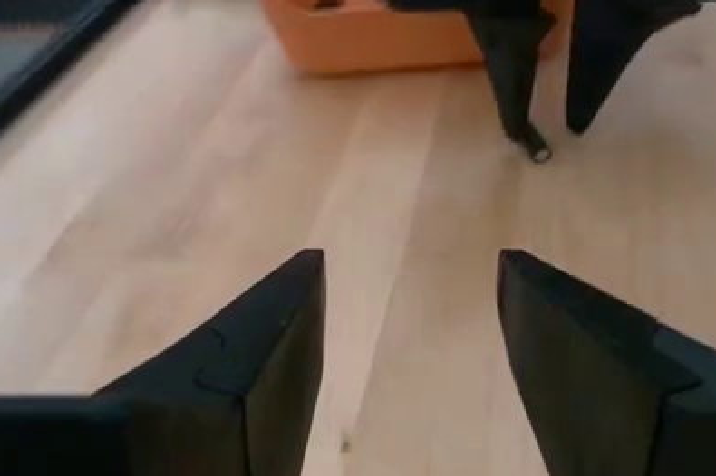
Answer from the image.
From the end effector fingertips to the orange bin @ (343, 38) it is 264 millimetres.
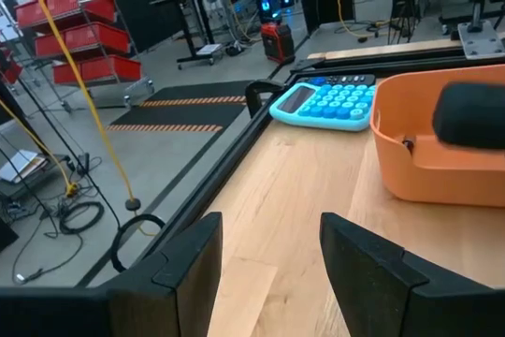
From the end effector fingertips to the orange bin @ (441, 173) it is 212 millimetres.
